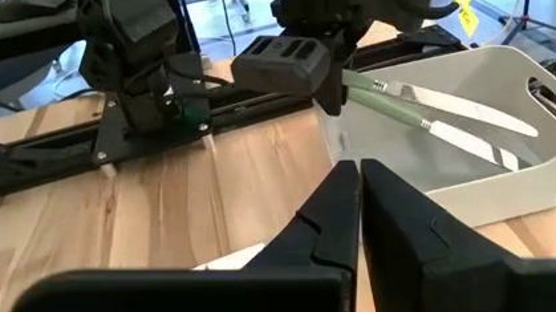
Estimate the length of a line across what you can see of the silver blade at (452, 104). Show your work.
True span ≈ 14.3 cm
Edge pixels: (376, 82), (534, 128)
Span in pixels = sqrt((534 - 376)^2 + (128 - 82)^2) = 165 px
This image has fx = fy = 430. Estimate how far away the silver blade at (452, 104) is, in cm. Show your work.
Depth = focal length * true span / span in pixels = 430 * 14.3 / 165 = 37.3 cm
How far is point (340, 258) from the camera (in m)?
0.06
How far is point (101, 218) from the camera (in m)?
0.40
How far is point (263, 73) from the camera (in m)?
0.26
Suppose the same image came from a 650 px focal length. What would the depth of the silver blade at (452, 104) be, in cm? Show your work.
Depth = focal length * true span / span in pixels = 650 * 14.3 / 165 = 56.3 cm
